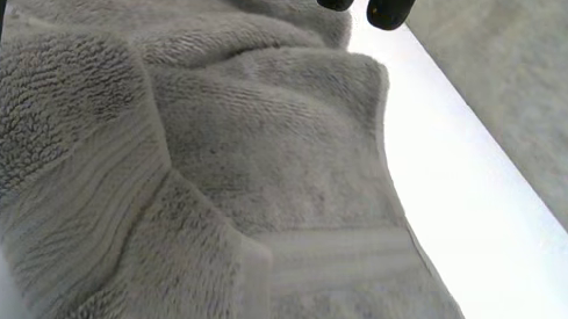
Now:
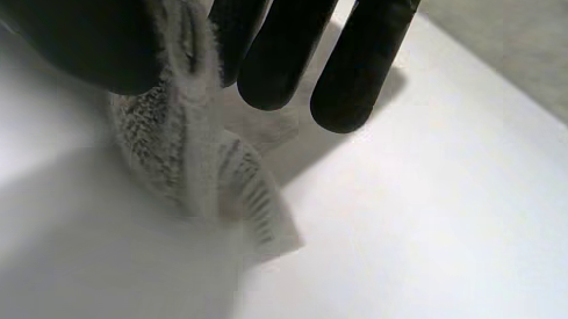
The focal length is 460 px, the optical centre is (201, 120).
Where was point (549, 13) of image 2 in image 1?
out of view
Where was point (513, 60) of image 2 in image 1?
out of view
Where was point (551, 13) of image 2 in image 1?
out of view
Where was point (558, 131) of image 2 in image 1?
out of view
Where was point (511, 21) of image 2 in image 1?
out of view
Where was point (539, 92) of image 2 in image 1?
out of view
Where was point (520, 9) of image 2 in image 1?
out of view
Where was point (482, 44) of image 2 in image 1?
out of view
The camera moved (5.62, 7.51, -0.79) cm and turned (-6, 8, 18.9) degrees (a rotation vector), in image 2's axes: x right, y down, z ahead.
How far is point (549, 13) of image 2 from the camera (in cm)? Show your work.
Match in image 1: out of view, so can't triangulate
Depth by eye ≈ 54.7 cm
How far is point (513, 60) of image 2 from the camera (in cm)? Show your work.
Match in image 1: out of view, so can't triangulate
Depth by eye ≈ 58.5 cm
